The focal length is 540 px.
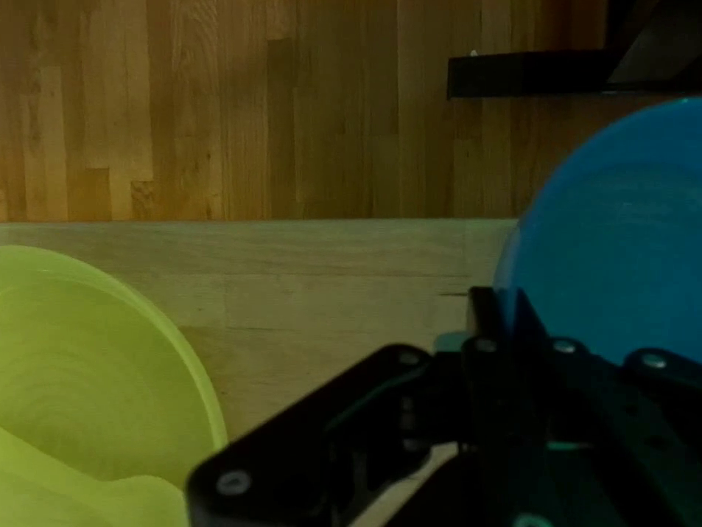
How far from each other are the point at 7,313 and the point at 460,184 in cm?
92.2

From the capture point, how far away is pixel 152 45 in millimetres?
1276

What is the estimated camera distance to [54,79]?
1352 millimetres

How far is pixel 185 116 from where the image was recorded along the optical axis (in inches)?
49.40

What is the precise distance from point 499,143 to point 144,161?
801 millimetres

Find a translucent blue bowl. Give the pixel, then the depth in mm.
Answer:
(655, 242), 179 mm

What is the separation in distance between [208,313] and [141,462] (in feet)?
0.244

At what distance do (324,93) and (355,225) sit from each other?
39.59 inches

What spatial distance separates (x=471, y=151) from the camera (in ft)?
3.525

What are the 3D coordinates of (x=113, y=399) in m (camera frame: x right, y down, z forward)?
(-0.105, 0.060, 0.249)

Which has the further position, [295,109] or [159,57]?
[159,57]

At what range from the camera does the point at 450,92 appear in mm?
964

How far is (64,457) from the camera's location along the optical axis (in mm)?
257

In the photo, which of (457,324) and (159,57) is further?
(159,57)

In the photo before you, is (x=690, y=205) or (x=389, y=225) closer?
(x=690, y=205)

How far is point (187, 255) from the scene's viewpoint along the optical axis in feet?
0.774

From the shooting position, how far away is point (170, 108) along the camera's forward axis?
126.5cm

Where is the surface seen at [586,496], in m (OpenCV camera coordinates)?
(0.037, 0.036, 0.082)
